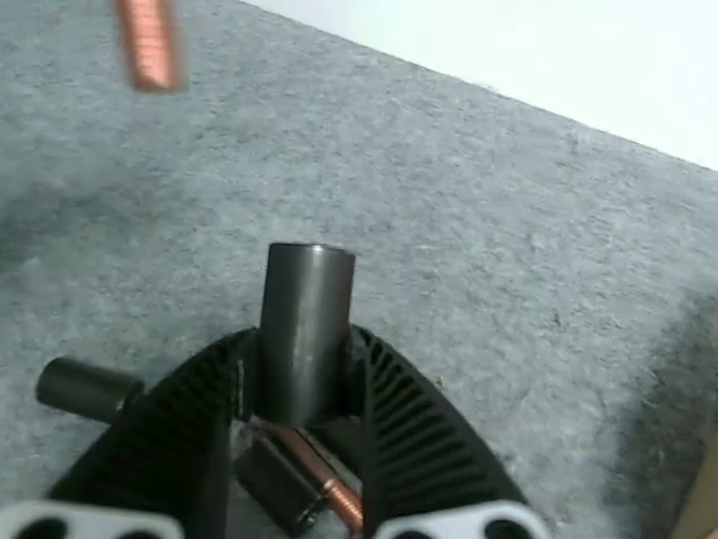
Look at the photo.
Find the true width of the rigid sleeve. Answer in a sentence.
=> My estimate is 19 millimeters.
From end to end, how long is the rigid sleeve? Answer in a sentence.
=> I'd guess 38 millimeters.
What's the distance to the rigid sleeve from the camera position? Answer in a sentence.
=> The rigid sleeve sits about 122 millimeters away.
